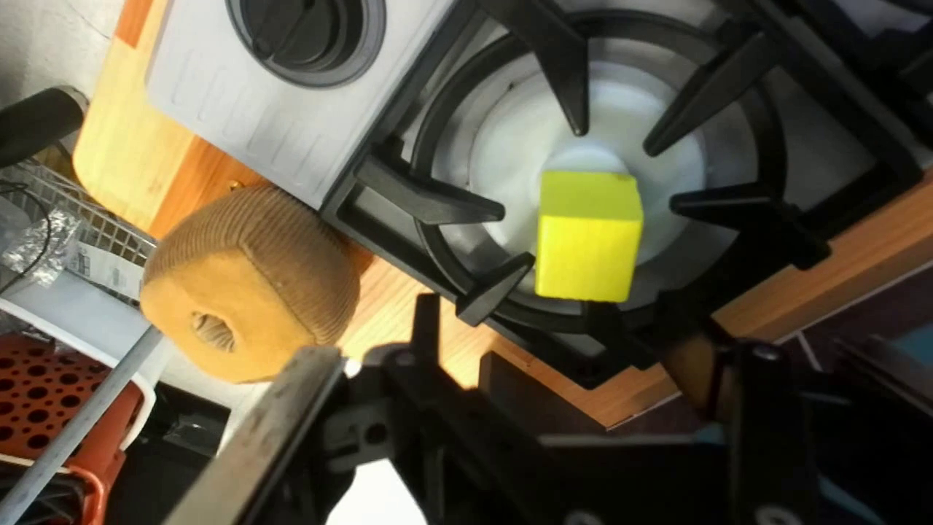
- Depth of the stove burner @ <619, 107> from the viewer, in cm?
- 15.3 centimeters.
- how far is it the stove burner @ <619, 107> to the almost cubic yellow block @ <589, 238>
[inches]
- 1.5 inches.
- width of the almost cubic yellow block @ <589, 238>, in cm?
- 2.8 centimeters.
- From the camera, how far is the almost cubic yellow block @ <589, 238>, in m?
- 0.148 meters.
